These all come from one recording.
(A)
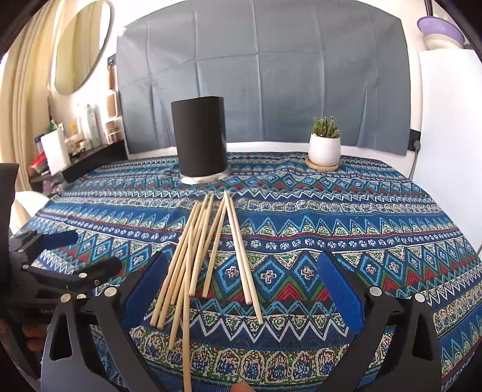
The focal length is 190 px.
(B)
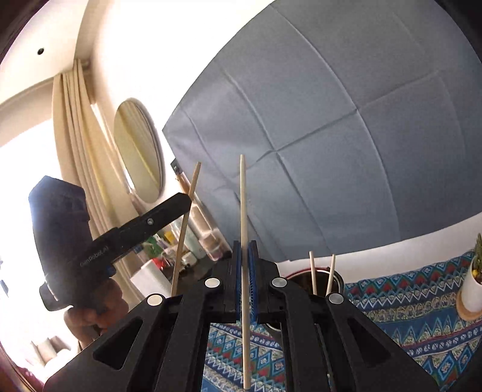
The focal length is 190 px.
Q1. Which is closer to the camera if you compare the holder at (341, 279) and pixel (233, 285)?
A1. Weighing the holder at (341, 279) against pixel (233, 285) for camera distance, the nearer is pixel (233, 285).

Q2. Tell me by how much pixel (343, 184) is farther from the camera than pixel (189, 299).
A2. Pixel (343, 184) is farther from the camera than pixel (189, 299) by 27.5 cm.

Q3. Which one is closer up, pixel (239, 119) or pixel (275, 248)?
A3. Of the two, pixel (239, 119) and pixel (275, 248), the one nearest the camera is pixel (239, 119).

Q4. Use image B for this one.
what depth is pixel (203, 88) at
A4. The image puts pixel (203, 88) at a depth of 44.5 cm.

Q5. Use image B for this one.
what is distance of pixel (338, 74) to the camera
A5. Pixel (338, 74) has a depth from the camera of 24.9 cm.

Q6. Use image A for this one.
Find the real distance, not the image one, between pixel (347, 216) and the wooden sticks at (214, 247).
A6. The Euclidean distance from pixel (347, 216) to the wooden sticks at (214, 247) measures 18.6 cm.

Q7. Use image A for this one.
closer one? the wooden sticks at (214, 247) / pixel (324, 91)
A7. Between the wooden sticks at (214, 247) and pixel (324, 91), the one that comes first in depth is the wooden sticks at (214, 247).

